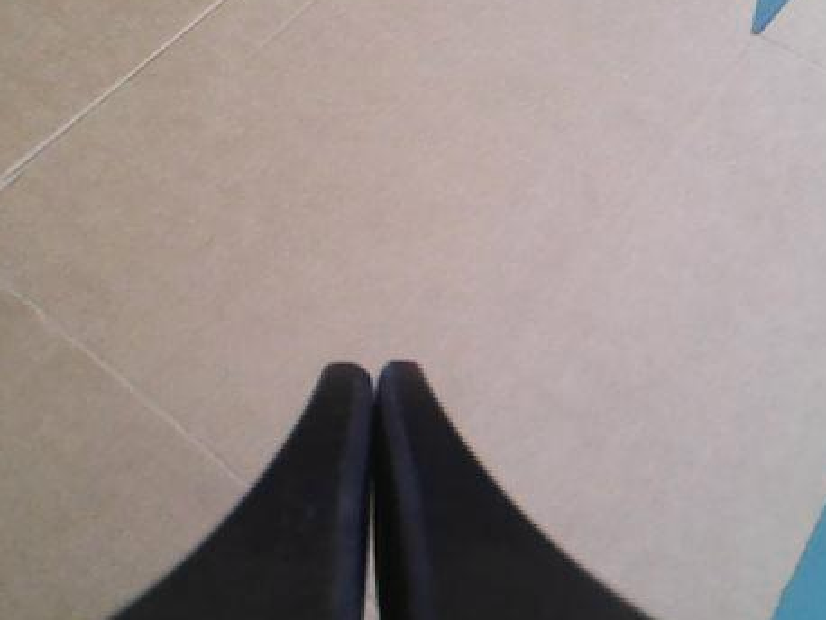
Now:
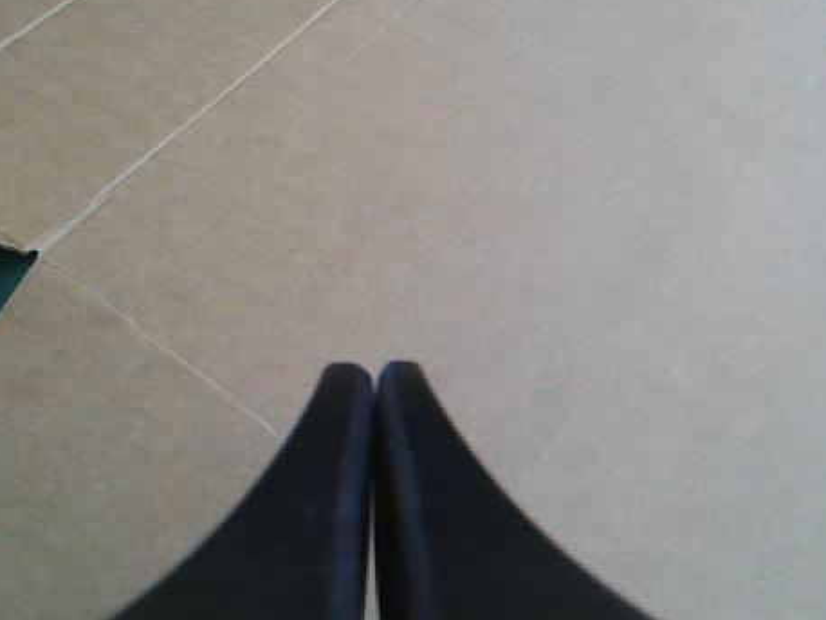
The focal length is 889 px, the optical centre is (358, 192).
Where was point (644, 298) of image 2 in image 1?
[545, 306]
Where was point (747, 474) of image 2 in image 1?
[622, 483]
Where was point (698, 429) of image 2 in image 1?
[583, 438]
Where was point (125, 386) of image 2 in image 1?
[33, 381]
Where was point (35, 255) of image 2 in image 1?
out of view
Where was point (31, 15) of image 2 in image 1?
out of view
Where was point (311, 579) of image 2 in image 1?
on the gripper
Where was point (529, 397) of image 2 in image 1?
hidden
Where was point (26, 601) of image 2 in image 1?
out of view
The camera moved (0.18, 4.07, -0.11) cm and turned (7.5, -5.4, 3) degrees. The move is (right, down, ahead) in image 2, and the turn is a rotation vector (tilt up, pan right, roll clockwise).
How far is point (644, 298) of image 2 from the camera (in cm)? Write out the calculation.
Same point in image 1: (545, 306)
Lens distortion: small
Corrected for the turn = (545, 306) rotated by (-7.5, 5.4, -3) degrees = (650, 419)
Shift in y = 419 - 298 = 121 px
Pixels from centre = 419 - 192 = 227 px
Depth = (focal length * move down - pixels from centre * move ahead) / shift = (889 * 4.07 - 227 * (-0.11)) / 121 = (3618.23 - (-24.97)) / 121 = 3643.2 / 121 = 30.1 cm
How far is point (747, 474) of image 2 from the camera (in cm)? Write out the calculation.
Same point in image 1: (622, 483)
Lens distortion: small
Corrected for the turn = (622, 483) rotated by (-7.5, 5.4, -3) degrees = (753, 613)
Shift in y = 613 - 474 = 139 px
Pixels from centre = 613 - 192 = 421 px
Depth = (focal length * move down - pixels from centre * move ahead) / shift = (889 * 4.07 - 421 * (-0.11)) / 139 = (3618.23 - (-46.31)) / 139 = 3664.54 / 139 = 26.4 cm
